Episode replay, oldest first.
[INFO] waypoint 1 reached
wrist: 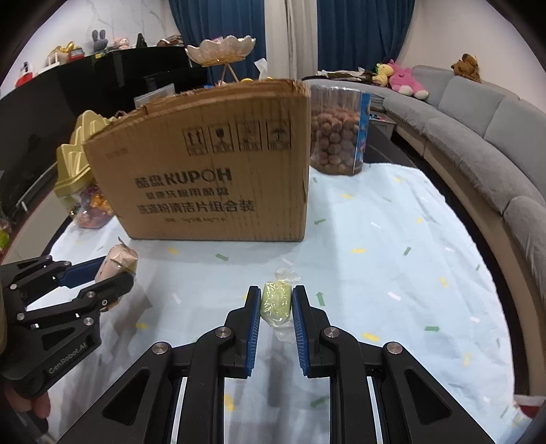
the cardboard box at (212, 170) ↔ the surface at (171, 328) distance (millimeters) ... 144
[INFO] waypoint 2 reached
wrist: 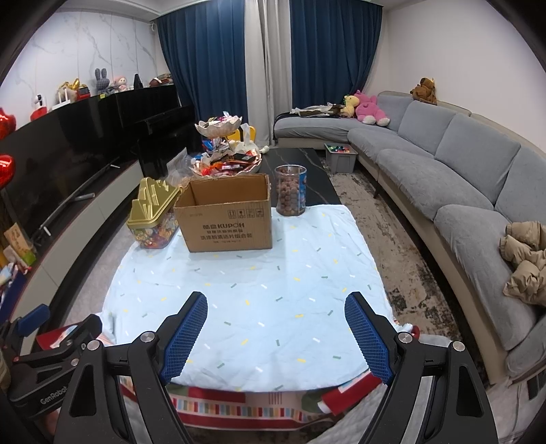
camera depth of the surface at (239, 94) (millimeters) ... 2230
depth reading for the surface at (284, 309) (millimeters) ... 414
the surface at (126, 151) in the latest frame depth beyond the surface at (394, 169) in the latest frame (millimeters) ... 465
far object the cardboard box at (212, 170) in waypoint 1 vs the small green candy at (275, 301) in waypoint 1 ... cardboard box
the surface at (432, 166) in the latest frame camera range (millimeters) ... 1000
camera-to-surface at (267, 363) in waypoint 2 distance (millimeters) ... 323
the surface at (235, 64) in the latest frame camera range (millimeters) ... 1970
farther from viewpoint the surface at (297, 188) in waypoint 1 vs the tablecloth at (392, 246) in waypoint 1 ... tablecloth at (392, 246) in waypoint 1
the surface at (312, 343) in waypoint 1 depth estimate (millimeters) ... 69
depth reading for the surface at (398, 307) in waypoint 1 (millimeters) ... 162
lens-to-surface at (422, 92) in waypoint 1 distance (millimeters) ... 1301
